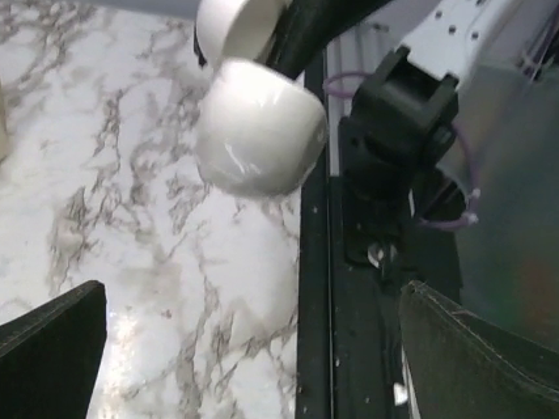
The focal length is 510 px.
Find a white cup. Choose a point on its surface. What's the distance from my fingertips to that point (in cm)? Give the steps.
Where the fingertips would meet: pixel (252, 296), depth ≈ 14.9 cm
White cup: pixel (261, 130), depth ≈ 10.0 cm
Forward = object depth − fingertip depth = 10.0 − 14.9 = -4.9 cm
Right of the fingertips ≈ 0.4 cm
Down from the fingertips ≈ -3.8 cm
Straight-line distance = √(forward² + right² + down²) = √((-4.9)² + 0.4² + (-3.8)²) = 6.2 cm
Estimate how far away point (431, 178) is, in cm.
56.3
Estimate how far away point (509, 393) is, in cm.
8.1
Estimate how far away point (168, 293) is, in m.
0.43
